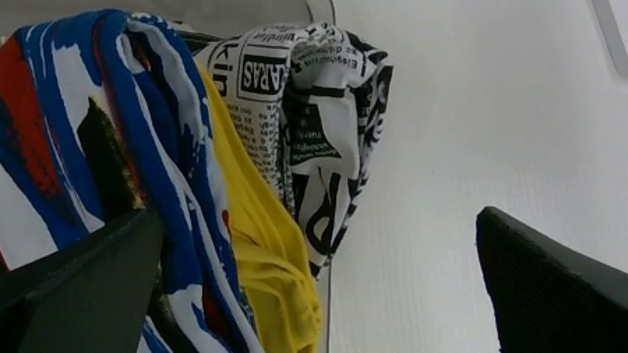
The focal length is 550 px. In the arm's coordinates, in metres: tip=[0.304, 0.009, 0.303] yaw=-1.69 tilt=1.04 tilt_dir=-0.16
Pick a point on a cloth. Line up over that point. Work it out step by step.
Cloth: at (304, 91)
Spot straight below the gripper: (296, 234)
Error right in the image ≈ 0.003 m
Error up in the image ≈ 0.075 m
Image right, in the arm's axes = (cos(yaw), sin(yaw)) = (cos(-1.69), sin(-1.69)) = (-0.119, -0.993)
Image up, in the arm's axes = (-sin(yaw), cos(yaw)) = (0.993, -0.119)
Move = error right × image right + error up × image up = 0.003 × (-0.119, -0.993) + 0.075 × (0.993, -0.119) = (0.074, -0.012) m
Target = tip + move = (0.304, 0.009) + (0.074, -0.012) = (0.378, -0.003) m
Distance to move = √(0.074² + (-0.012)²) = 0.075 m
Lined up to begin with (within 0.02 m)? 0.075 ≥ 0.02, so no
